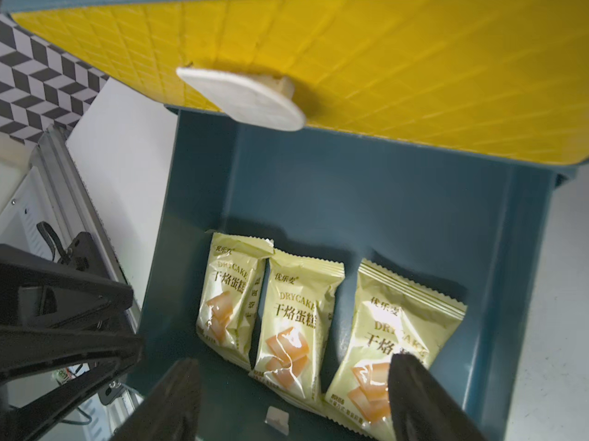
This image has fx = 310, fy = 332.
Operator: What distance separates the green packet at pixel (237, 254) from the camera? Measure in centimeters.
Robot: Around 22.2 cm.
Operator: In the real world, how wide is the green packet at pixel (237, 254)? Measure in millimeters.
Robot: Just about 41 mm.
